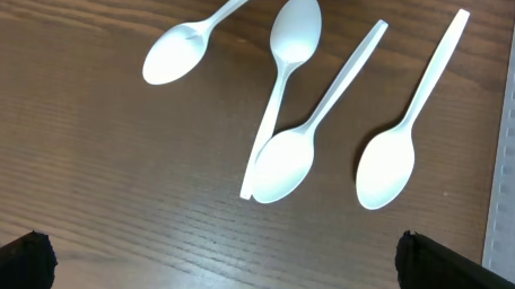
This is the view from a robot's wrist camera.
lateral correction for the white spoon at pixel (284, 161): right
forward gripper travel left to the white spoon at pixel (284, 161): 16.6 cm
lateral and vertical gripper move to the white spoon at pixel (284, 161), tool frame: right by 4.8 cm, down by 7.6 cm
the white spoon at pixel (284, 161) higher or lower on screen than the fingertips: higher
